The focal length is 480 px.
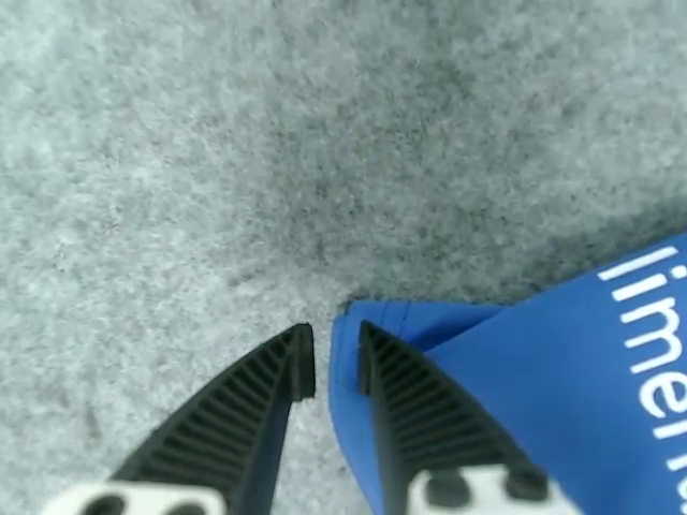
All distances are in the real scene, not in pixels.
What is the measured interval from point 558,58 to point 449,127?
3.3 cm

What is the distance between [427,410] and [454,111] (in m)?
0.081

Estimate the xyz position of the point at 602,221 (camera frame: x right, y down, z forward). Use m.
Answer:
(0.073, -0.010, 0.135)

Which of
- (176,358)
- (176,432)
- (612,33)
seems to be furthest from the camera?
(176,358)

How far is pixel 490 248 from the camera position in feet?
0.457

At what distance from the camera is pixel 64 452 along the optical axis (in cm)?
16.1

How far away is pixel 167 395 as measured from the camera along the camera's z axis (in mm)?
155

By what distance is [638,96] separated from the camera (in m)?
0.129

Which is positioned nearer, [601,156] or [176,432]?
[176,432]

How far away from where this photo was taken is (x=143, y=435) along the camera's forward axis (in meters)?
0.158

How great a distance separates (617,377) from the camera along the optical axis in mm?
126

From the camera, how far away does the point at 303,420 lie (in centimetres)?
15.3

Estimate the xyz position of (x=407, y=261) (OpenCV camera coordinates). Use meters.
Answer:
(0.019, 0.001, 0.142)

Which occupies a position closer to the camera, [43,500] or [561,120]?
[561,120]

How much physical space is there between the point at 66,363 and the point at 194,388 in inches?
1.67

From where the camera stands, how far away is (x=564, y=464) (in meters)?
0.131

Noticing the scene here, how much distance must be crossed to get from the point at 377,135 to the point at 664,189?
0.080 meters

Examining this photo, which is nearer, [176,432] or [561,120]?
[176,432]

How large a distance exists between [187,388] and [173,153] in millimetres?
73

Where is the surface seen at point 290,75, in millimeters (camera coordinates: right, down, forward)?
(-14, -51, 136)

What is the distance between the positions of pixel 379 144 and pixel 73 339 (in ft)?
0.371

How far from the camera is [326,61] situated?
0.441ft

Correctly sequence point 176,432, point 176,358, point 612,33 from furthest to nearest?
point 176,358, point 612,33, point 176,432
